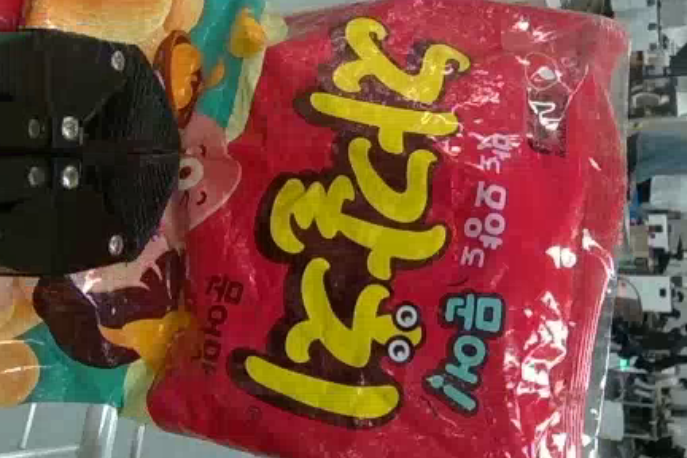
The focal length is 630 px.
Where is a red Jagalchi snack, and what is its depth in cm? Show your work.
Location: (401, 271)
Opposite edges: (206, 219), (607, 277)
Size in the image = √((607 − 206)² + (277 − 219)²) = 405 px
Real size ≈ 12.1 cm
Depth = focal length × real size ÷ size in the image = 630 × 12.1 ÷ 405 = 18.8 cm
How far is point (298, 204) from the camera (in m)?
0.181
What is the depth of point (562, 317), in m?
0.179
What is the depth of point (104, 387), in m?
0.168
